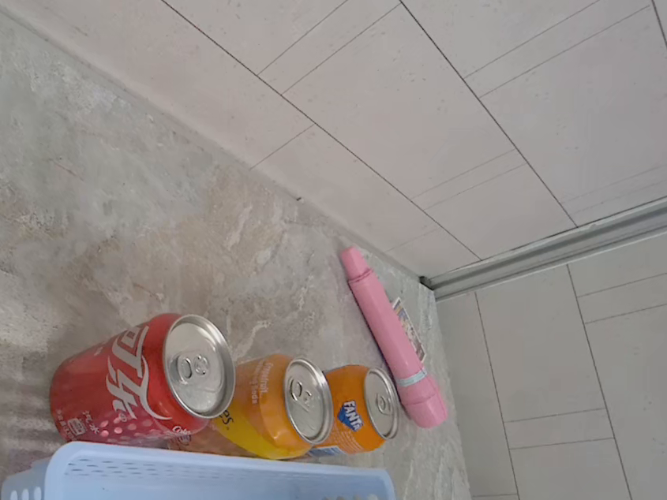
| est. distance the surface at (206, 307) to the surface at (387, 463) | 31 cm |
| est. distance the surface at (298, 100) to the surface at (459, 305) | 52 cm |
| est. distance the surface at (81, 497) to the surface at (524, 206) | 68 cm |
| the surface at (298, 100) z distance from camera | 56 cm |
| viewer distance to the surface at (524, 206) | 83 cm |
| farther from camera (the surface at (387, 463) vs the surface at (459, 305)) | the surface at (459, 305) |
| sensor-to-surface at (428, 221) distance | 81 cm |
| viewer distance to the surface at (206, 307) | 46 cm |
